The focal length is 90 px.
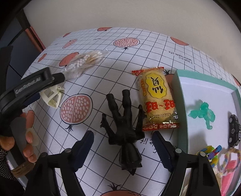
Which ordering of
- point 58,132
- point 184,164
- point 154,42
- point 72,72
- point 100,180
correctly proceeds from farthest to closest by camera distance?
point 154,42, point 72,72, point 58,132, point 100,180, point 184,164

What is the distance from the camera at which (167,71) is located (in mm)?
164

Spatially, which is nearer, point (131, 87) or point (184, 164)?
point (184, 164)

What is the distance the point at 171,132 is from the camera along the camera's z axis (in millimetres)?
113

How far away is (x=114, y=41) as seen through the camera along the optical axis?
239 millimetres

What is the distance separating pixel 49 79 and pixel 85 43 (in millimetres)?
235

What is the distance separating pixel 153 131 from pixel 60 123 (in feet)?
0.527

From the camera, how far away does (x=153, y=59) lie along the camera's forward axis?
0.602 ft

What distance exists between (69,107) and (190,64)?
0.918 ft

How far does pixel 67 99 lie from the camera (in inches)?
6.47

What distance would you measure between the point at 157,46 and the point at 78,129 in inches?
10.15

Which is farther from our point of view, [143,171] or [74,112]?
[74,112]

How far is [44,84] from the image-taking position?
0.092 meters

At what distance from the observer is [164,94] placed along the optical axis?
0.376 feet

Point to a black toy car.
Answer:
(234,129)

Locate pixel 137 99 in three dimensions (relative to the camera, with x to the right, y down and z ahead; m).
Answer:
(0.026, 0.003, 0.144)

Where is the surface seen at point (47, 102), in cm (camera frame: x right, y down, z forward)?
(-13.4, 0.5, 13.3)

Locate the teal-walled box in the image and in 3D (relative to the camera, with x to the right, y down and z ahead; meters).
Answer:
(179, 96), at (0.083, -0.003, 0.113)

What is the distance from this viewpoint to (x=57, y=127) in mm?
140
